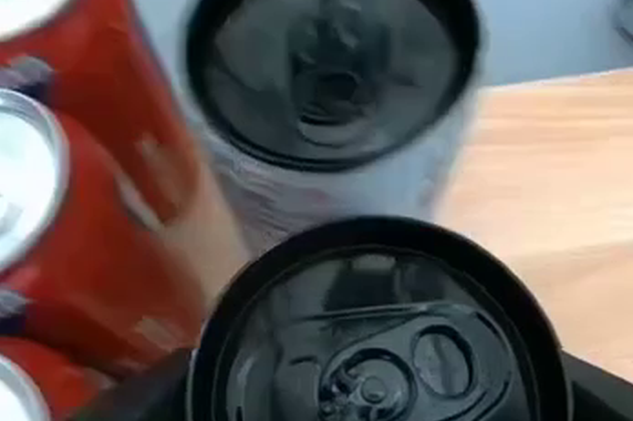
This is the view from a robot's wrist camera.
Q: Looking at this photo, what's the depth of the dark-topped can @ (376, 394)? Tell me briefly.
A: 3.5 inches from the camera.
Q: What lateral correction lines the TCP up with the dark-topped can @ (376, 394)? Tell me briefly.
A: 0.1 inches to the right or so.
